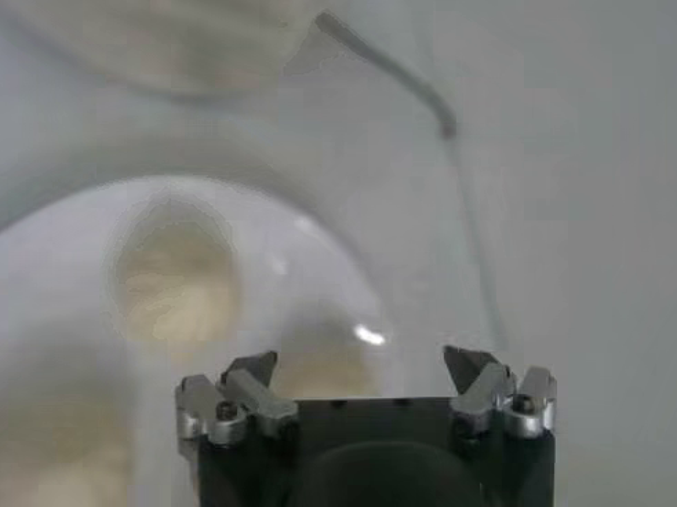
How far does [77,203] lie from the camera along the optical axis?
0.278 metres

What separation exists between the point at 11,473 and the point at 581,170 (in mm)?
578

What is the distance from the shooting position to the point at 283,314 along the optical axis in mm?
353

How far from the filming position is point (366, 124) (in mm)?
480

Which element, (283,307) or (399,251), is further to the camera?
(399,251)

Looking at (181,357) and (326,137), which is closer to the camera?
(181,357)

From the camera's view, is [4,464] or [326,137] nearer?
[4,464]

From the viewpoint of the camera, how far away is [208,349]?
0.317m

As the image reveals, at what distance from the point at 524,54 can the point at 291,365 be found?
19.26 inches

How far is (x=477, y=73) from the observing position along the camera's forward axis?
1.949 ft

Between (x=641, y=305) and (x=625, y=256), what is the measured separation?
0.179 ft

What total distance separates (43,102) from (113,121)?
43 mm

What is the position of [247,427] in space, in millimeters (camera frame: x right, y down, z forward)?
(-30, 58, 151)

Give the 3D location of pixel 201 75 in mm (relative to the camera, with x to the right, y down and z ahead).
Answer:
(-113, -147, 380)

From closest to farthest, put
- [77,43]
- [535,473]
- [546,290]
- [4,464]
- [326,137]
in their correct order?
1. [535,473]
2. [4,464]
3. [77,43]
4. [326,137]
5. [546,290]

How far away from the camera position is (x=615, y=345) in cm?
48.7

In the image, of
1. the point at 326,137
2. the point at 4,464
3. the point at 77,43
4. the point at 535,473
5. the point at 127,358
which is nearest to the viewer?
the point at 535,473

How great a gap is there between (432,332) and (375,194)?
0.485 ft

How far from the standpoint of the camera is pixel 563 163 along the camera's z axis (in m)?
0.542

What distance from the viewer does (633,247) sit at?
486mm

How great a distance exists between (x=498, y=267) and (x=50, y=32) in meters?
0.470

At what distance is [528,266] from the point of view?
1.778 feet

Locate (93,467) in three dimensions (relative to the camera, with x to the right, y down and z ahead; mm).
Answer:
(-136, 119, 252)
